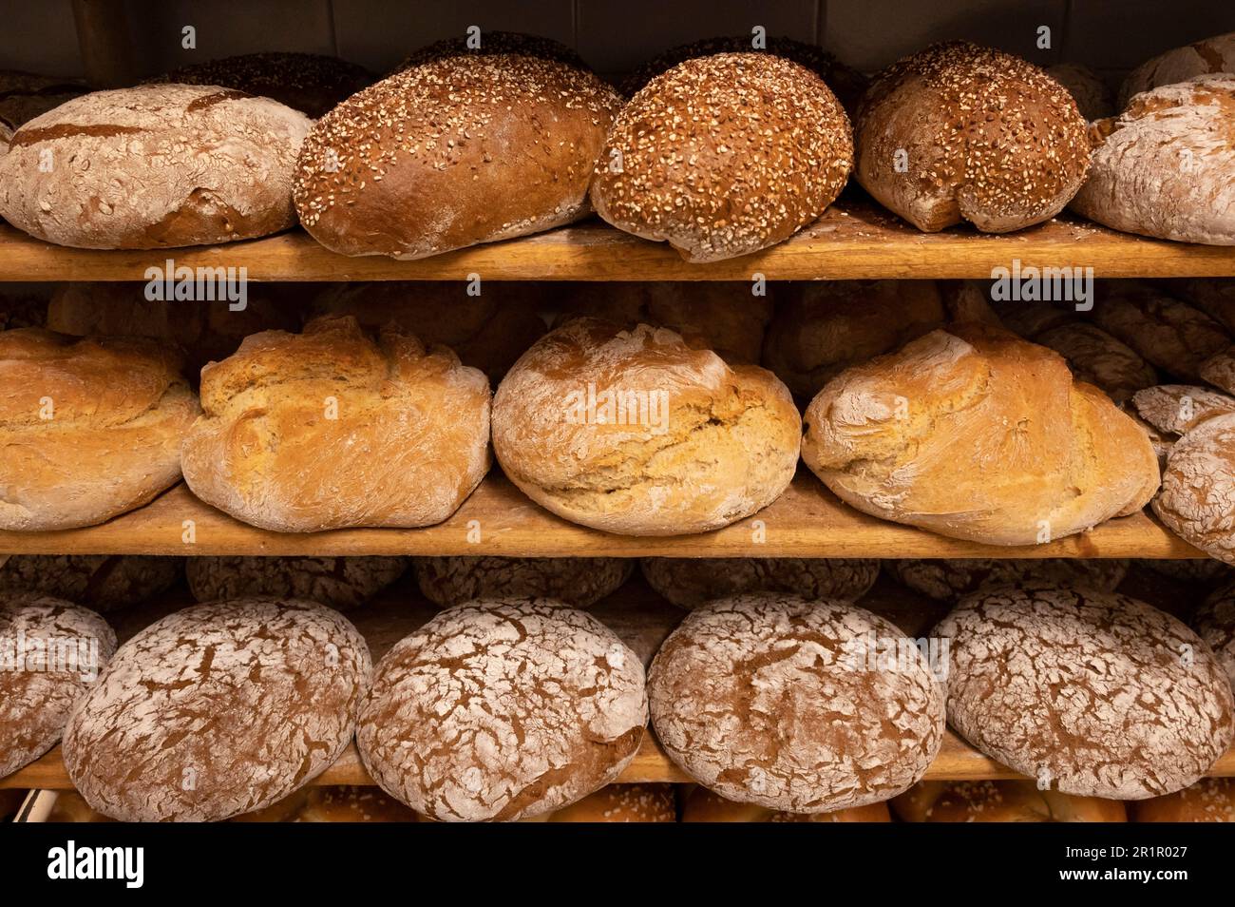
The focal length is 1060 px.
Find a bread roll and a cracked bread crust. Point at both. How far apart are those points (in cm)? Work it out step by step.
Bread roll: at (977, 440), depth: about 81.2 cm
Cracked bread crust: at (634, 452), depth: about 81.2 cm
Gap across the image: about 26.4 cm
Depth gap = 81.2 - 81.2 = 0.0 cm
Distance = sqrt(gap across the image^2 + depth gap^2) = sqrt(26.4^2 + 0.0^2) = 26.4 cm
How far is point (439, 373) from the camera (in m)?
0.882
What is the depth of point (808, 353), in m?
0.954
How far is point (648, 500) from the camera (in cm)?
81.5
